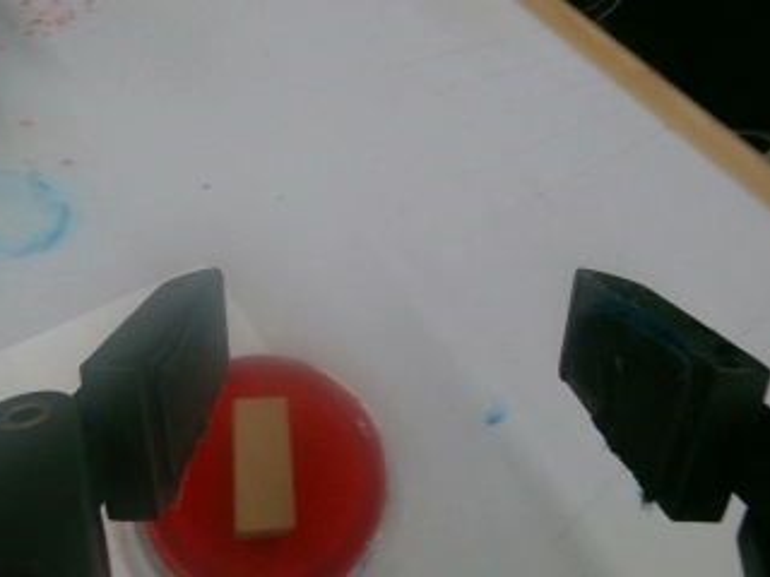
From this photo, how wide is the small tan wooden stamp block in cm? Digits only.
1.5
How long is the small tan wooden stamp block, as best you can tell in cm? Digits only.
3.6
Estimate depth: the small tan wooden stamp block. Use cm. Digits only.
13.7
